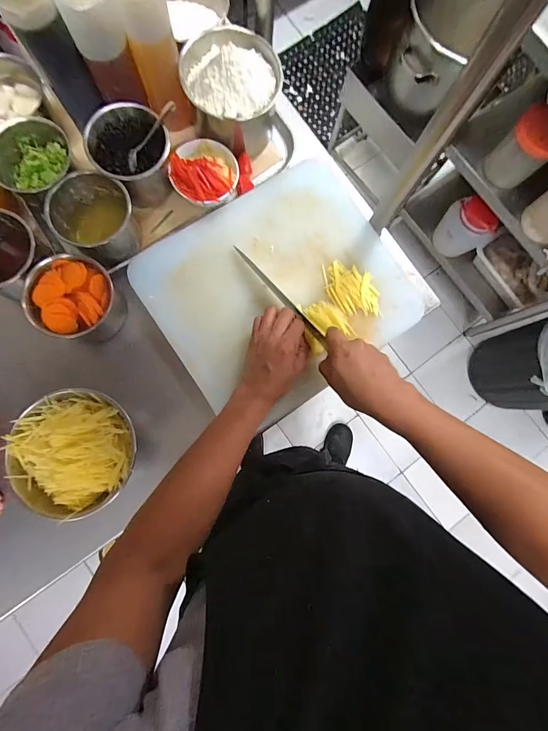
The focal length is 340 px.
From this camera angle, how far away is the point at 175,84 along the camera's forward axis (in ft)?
1.77

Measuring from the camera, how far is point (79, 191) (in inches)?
20.41

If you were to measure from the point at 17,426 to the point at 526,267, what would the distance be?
1499mm

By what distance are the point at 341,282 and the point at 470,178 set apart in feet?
2.87

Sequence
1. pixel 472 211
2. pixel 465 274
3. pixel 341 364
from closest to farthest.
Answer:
pixel 341 364
pixel 472 211
pixel 465 274

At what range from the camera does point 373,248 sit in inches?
22.84

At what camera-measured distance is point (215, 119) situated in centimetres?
54.1

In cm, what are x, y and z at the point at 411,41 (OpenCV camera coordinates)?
(39.5, -92.9, 97.1)

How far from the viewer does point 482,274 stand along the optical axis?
4.362 ft

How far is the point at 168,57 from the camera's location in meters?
0.51

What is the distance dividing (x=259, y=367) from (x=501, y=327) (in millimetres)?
1279

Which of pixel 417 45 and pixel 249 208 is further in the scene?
pixel 417 45

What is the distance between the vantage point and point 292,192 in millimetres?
590

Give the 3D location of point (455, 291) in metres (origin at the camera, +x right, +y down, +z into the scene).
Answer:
(0.784, -0.318, 1.466)

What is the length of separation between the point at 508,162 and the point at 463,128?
0.29 meters

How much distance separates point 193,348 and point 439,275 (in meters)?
1.35

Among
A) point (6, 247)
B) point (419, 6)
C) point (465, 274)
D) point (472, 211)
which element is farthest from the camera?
point (465, 274)

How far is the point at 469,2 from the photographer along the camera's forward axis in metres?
0.84

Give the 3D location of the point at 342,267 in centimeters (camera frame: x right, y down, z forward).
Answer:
(11.6, -16.5, 56.9)

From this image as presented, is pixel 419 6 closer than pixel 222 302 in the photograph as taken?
No

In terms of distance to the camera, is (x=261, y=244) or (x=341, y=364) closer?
(x=341, y=364)

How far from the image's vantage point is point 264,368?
1.583 feet

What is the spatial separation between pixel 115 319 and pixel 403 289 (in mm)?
484
